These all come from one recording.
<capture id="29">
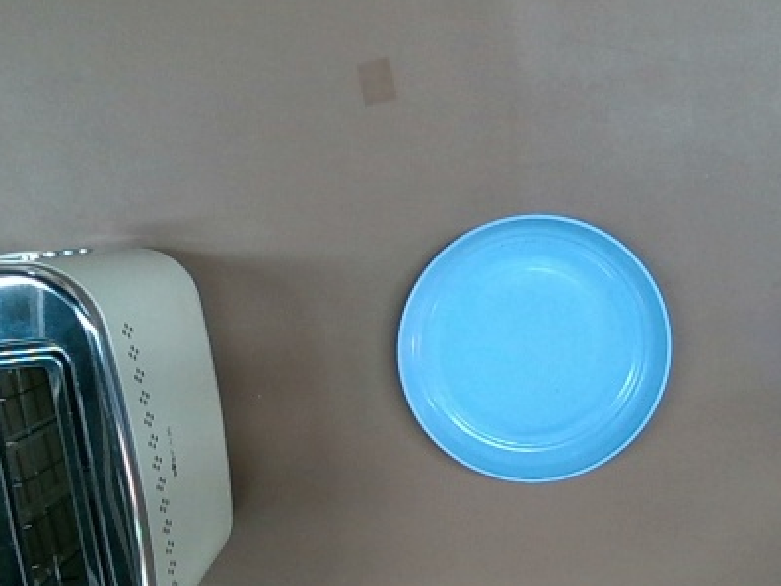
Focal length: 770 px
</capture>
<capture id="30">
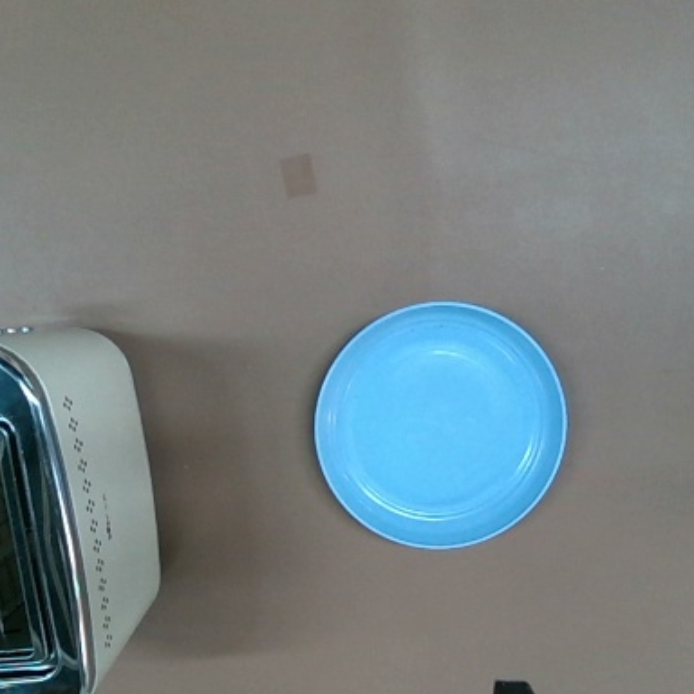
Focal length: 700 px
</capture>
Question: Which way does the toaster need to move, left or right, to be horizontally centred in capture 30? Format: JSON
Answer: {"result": "right"}

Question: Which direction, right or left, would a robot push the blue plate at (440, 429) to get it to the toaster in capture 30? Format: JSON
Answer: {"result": "left"}

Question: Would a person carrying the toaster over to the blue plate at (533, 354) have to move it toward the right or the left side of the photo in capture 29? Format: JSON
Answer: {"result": "right"}

